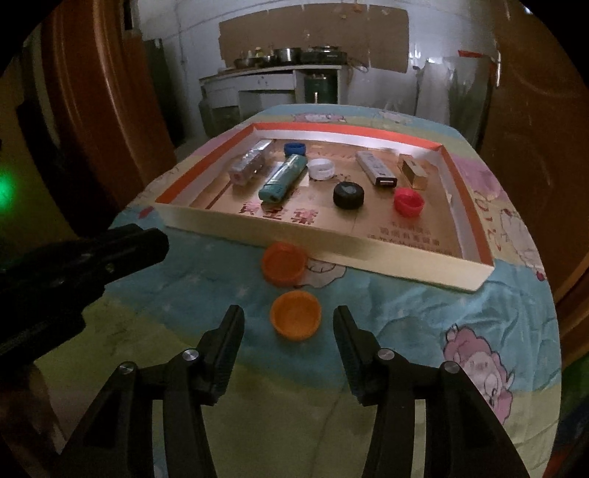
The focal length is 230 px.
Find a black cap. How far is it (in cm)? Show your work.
Pixel: (348, 196)
Edge pixels: (332, 195), (364, 195)
Size in the image = 364 - 332 = 32 px
Physical size ≈ 2.9 cm
Depth = focal length · physical size / size in the image = 230 · 2.9 / 32 = 20.8 cm
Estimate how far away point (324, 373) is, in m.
0.115
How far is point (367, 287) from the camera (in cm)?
14.9
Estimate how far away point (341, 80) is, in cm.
125.0
